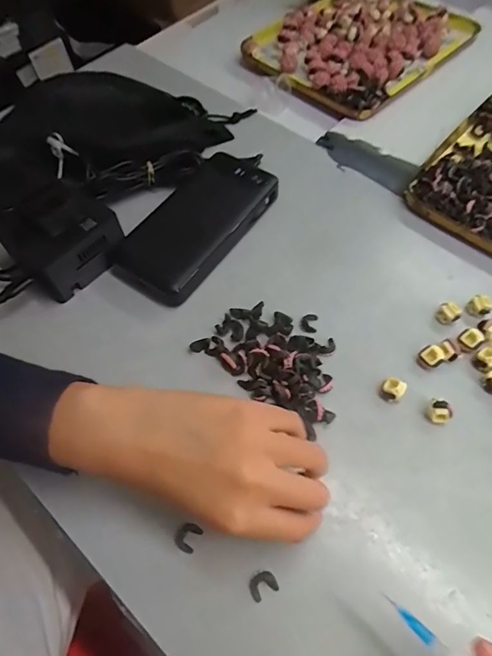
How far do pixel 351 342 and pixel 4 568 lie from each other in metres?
0.391

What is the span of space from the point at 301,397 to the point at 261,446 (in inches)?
3.31

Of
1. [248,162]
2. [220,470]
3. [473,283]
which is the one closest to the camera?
[220,470]

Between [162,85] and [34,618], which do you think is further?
[162,85]

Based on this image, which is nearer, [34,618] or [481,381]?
[481,381]

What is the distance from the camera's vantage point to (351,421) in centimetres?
30.0

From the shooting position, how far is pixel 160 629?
0.241 meters

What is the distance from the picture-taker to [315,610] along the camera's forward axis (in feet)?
0.802

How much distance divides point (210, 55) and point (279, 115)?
8.91 inches

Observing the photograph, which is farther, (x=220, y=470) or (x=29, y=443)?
(x=29, y=443)

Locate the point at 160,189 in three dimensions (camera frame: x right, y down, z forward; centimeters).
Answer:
(-8.3, -13.5, 41.3)

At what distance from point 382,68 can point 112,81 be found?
29.8 centimetres

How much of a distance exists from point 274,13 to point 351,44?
249mm

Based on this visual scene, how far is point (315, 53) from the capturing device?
1.652 feet

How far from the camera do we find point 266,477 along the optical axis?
0.715ft

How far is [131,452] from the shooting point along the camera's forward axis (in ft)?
0.717

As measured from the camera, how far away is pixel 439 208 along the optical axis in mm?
374

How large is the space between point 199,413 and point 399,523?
5.95 inches

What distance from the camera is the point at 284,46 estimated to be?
50.8cm

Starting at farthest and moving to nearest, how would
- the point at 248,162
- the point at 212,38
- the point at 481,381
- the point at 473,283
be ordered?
the point at 212,38
the point at 248,162
the point at 473,283
the point at 481,381

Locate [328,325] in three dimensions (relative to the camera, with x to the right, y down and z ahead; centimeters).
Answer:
(6.5, -0.2, 33.8)

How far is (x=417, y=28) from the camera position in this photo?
0.509m

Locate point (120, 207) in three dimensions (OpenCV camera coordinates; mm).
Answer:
(-121, -116, 410)
